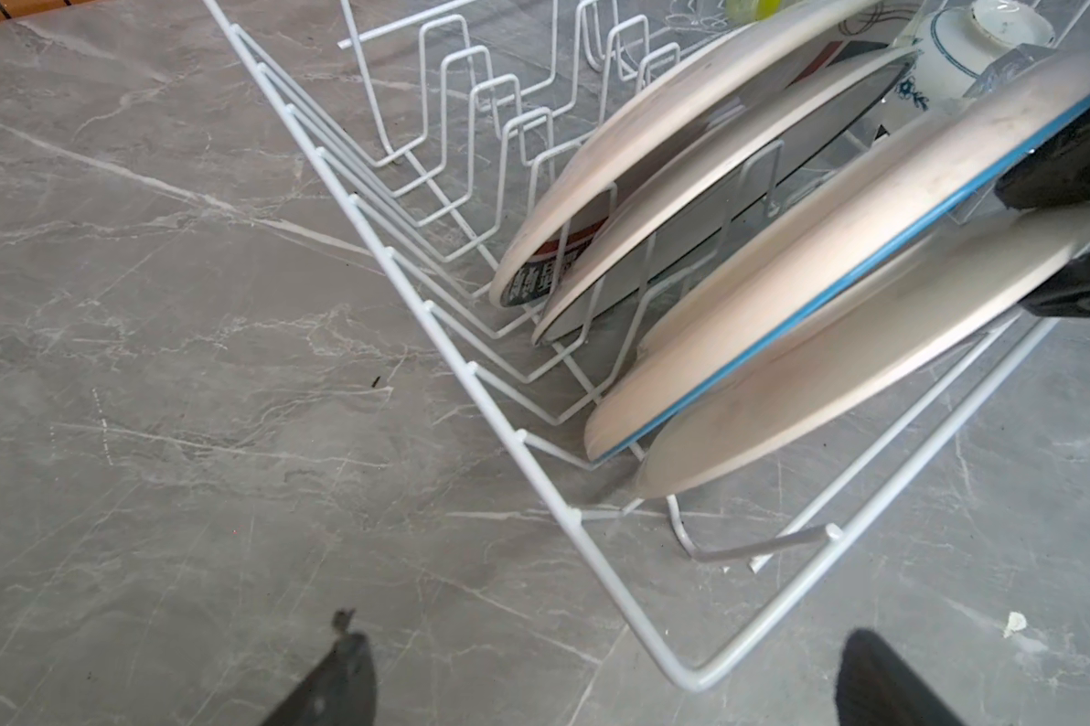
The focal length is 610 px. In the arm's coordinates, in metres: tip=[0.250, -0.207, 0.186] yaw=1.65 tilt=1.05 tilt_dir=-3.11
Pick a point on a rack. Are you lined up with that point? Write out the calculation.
Rack: at (435, 187)
Going straight down, the gripper lands at: (569, 720)
Error right in the image ~ -0.086 m
Error up in the image ~ 0.252 m
Image right, in the arm's axes = (cos(yaw), sin(yaw)) = (cos(1.65), sin(1.65)) = (-0.079, 0.997)
Image up, in the arm's axes = (-sin(yaw), cos(yaw)) = (-0.997, -0.079)
Move = error right * image right + error up * image up = -0.086 * (-0.079, 0.997) + 0.252 * (-0.997, -0.079) = (-0.244, -0.106) m
Goal = tip + move = (0.250, -0.207) + (-0.244, -0.106) = (0.006, -0.313) m
Length of the move = sqrt((-0.244)**2 + (-0.106)**2) = 0.266 m
Lined up (within 0.02 m)? 0.266 >= 0.02, so no
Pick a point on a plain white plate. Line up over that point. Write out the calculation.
Plain white plate: at (917, 306)
Going straight down, the gripper lands at: (569, 720)
Error right in the image ~ 0.075 m
Error up in the image ~ 0.073 m
Image right, in the arm's axes = (cos(yaw), sin(yaw)) = (cos(1.65), sin(1.65)) = (-0.079, 0.997)
Image up, in the arm's axes = (-sin(yaw), cos(yaw)) = (-0.997, -0.079)
Move = error right * image right + error up * image up = 0.075 * (-0.079, 0.997) + 0.073 * (-0.997, -0.079) = (-0.079, 0.069) m
Goal = tip + move = (0.250, -0.207) + (-0.079, 0.069) = (0.171, -0.138) m
Length of the move = sqrt((-0.079)**2 + 0.069**2) = 0.105 m
Lined up to begin with (within 0.02 m)? 0.105 >= 0.02, so no
